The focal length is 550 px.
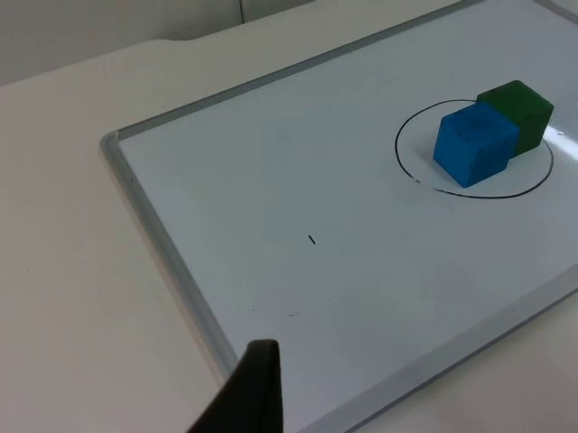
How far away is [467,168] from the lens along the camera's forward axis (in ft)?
1.638

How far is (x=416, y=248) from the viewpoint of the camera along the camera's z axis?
1.555 ft

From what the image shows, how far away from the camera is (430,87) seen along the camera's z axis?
0.619 metres

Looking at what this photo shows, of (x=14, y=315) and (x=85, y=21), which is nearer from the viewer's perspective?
(x=14, y=315)

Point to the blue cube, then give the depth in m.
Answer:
(474, 144), 0.481 m

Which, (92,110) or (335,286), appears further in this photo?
(92,110)

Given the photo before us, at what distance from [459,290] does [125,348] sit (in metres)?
0.265

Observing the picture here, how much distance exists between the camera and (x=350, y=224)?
496 millimetres

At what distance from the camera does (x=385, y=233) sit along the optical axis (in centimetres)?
48.7

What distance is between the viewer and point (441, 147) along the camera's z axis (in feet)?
1.706

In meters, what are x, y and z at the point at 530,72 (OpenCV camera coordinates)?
(0.267, -0.173, 0.627)

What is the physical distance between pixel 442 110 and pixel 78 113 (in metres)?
0.402

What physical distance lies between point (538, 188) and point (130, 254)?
1.224 ft

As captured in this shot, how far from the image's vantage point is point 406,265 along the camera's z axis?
0.463 metres

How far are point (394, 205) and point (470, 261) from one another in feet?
0.281

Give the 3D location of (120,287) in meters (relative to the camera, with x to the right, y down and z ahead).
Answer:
(-0.144, 0.051, 0.466)

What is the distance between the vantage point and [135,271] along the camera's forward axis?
476 mm

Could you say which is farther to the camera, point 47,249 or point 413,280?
point 47,249
